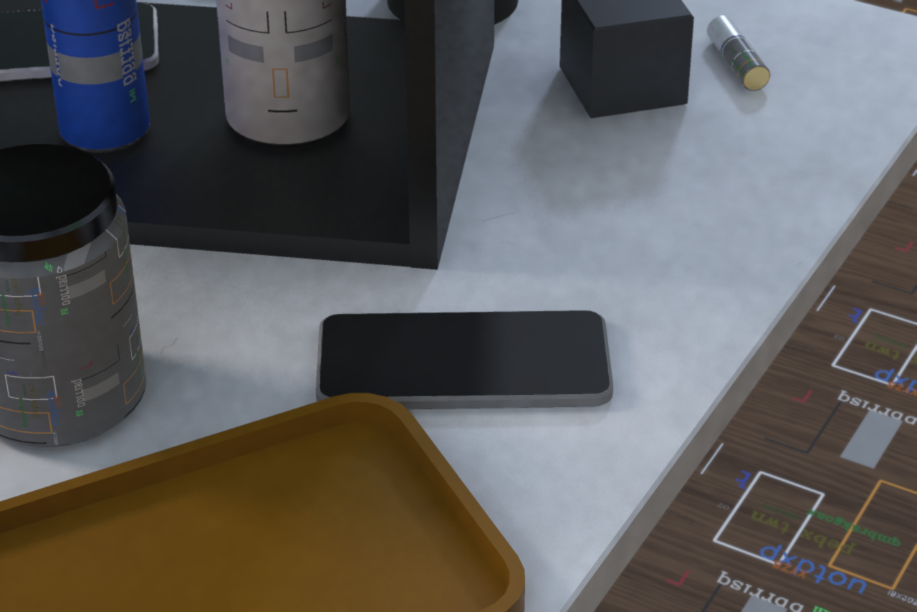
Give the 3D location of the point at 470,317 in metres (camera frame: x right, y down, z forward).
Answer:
(0.006, 0.006, 1.094)

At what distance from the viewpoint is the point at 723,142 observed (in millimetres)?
1244

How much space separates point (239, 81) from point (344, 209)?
10.2 centimetres

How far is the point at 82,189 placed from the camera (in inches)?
38.49

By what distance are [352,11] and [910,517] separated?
116.9cm

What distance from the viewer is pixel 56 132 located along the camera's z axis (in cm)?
122.7

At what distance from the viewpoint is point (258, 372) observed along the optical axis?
107.1 cm

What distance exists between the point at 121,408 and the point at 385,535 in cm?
15.5

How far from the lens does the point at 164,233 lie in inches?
45.44

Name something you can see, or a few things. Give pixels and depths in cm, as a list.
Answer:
- cube (626, 54): 124.3 cm
- battery (738, 53): 129.5 cm

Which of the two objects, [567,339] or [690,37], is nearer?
[567,339]

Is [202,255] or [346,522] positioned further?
[202,255]

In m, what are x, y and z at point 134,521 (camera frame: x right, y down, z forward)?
(-0.153, 0.102, 0.978)

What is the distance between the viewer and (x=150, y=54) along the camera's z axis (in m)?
1.28

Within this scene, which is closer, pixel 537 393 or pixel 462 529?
pixel 462 529

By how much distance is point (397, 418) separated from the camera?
40.10 inches

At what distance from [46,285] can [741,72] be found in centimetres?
50.8

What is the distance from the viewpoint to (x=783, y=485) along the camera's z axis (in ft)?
7.68
